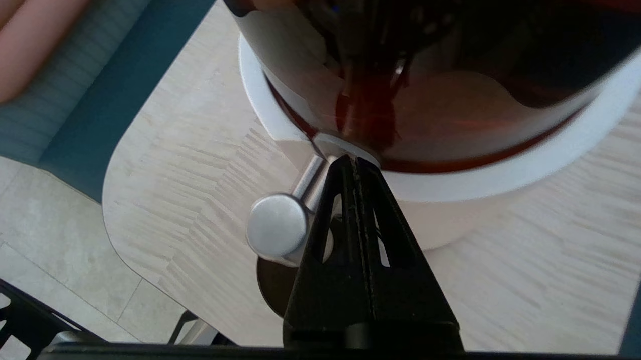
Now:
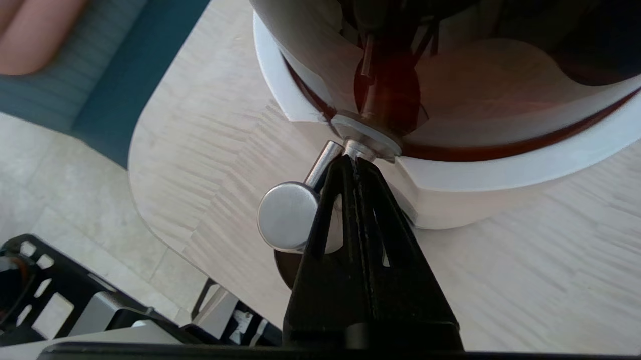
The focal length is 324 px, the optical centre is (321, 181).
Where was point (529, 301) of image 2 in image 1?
[506, 318]
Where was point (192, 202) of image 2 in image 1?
[169, 231]
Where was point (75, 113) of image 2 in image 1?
[44, 145]
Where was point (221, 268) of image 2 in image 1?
[199, 299]
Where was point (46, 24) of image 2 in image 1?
[20, 56]
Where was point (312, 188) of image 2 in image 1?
[299, 199]
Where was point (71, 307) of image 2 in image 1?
[28, 350]
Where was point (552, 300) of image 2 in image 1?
[528, 316]
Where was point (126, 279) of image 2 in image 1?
[91, 320]
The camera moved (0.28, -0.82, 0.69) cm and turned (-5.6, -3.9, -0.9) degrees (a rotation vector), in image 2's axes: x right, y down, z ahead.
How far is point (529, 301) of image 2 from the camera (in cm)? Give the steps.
Same point in image 1: (506, 318)
Lens distortion: small
With the camera's turn undone = (506, 318) rotated by (5.6, 3.9, 0.9) degrees = (527, 290)
Disparity in y = 290 - 301 = -11 px
Pixels from centre = 290 - 181 = 109 px
Depth = (focal length * move down - pixels from centre * move ahead) / disparity = (324 * (-0.82) - 109 * 0.69) / (-11) = (-265.68 - 75.21) / (-11) = -340.89 / (-11) = 31.0 cm
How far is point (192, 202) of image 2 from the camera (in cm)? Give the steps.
Same point in image 1: (169, 231)
Lens distortion: small
With the camera's turn undone = (169, 231) rotated by (5.6, 3.9, 0.9) degrees = (196, 196)
Disparity in y = 196 - 202 = -6 px, too small to triangulate
Depth by eye ≈ 43.9 cm
